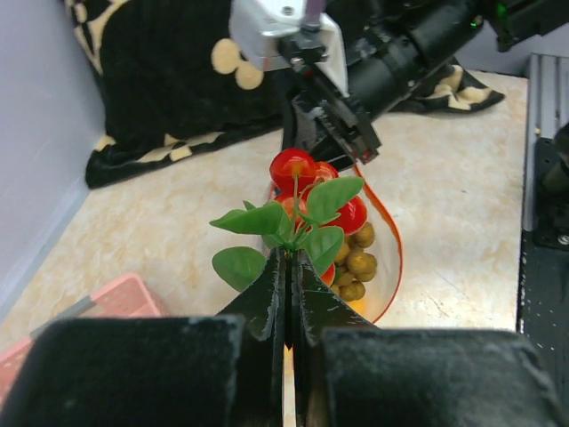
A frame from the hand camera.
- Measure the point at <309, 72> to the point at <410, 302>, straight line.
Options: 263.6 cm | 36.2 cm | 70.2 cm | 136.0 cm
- 36.2 cm
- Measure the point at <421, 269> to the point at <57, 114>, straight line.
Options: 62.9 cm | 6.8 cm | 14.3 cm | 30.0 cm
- 62.9 cm
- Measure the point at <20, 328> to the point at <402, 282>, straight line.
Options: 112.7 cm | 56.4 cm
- 56.4 cm
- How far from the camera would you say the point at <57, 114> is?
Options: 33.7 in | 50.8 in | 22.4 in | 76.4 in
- 22.4 in
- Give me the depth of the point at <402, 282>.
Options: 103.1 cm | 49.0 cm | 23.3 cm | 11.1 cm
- 49.0 cm
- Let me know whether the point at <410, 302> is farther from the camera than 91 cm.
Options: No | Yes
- No
